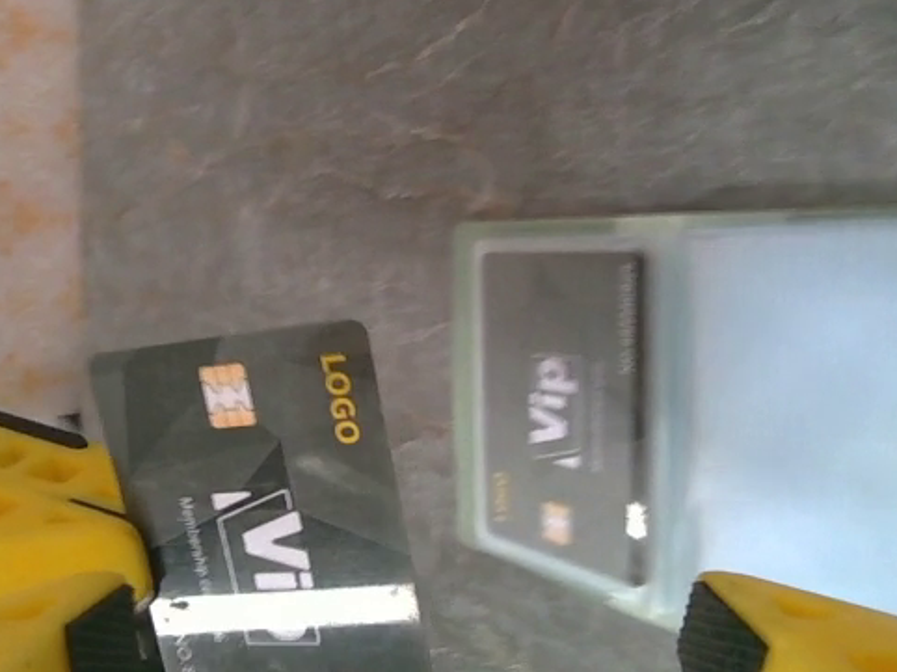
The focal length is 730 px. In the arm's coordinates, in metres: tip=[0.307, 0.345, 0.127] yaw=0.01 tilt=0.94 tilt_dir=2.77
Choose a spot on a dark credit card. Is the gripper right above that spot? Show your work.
Dark credit card: at (248, 440)
Where the gripper would land: (776, 453)
Gap right in the image ≈ -0.048 m
Gap up in the image ≈ 0.010 m
Image right, in the arm's axes = (cos(yaw), sin(yaw)) = (cos(0.01), sin(0.01)) = (1.000, 0.010)
Image up, in the arm's axes = (-sin(yaw), cos(yaw)) = (-0.010, 1.000)
Move = gap right * image right + gap up * image up = -0.048 * (1.000, 0.010) + 0.010 * (-0.010, 1.000) = (-0.048, 0.010) m
Target = tip + move = (0.307, 0.345) + (-0.048, 0.010) = (0.259, 0.355) m
Distance to move = sqrt((-0.048)^2 + 0.010^2) = 0.049 m
Lined up (within 0.02 m)? 0.049 >= 0.02, so no
